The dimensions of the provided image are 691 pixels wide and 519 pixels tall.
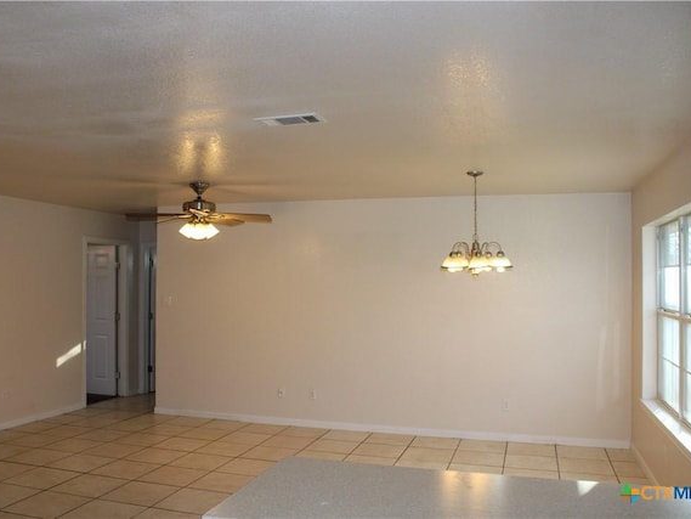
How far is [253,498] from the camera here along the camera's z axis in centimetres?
201

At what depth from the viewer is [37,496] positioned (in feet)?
15.1

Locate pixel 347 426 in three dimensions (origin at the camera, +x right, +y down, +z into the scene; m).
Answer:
(0.03, 1.81, 6.85)

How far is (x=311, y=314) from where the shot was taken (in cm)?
699

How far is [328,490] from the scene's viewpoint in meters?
2.07

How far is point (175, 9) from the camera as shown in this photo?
205 centimetres

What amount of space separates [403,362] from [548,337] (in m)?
1.49

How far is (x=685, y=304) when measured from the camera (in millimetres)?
4443

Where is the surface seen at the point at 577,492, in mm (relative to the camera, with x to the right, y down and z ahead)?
(753, 757, 2059)

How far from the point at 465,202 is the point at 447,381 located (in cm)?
186

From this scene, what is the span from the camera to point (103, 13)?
82.0 inches

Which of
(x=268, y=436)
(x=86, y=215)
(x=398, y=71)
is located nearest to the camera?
(x=398, y=71)

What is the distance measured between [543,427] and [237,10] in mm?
5423

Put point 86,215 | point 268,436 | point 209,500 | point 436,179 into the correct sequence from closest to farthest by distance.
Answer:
point 209,500
point 436,179
point 268,436
point 86,215

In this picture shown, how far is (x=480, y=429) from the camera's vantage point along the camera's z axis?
6.46m

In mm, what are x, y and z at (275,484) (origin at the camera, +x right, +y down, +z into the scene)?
(-240, 765, 2140)

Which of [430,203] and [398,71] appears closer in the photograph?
[398,71]

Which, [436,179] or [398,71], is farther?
[436,179]

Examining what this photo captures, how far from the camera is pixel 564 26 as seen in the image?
7.17ft

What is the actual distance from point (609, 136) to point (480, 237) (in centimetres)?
274

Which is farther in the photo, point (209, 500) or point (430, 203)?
point (430, 203)

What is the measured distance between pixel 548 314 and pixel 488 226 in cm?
105

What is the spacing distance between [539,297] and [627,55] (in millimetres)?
4137
